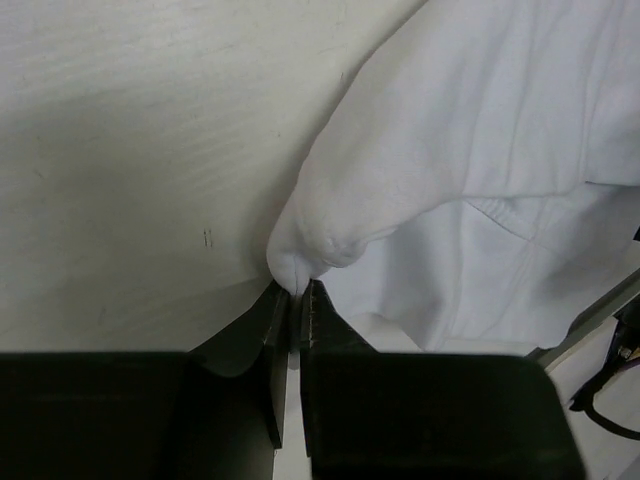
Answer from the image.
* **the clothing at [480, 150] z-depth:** 168 millimeters
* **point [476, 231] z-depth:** 192 millimeters
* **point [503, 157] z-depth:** 176 millimeters
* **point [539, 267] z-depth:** 239 millimeters
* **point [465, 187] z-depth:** 168 millimeters
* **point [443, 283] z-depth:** 187 millimeters
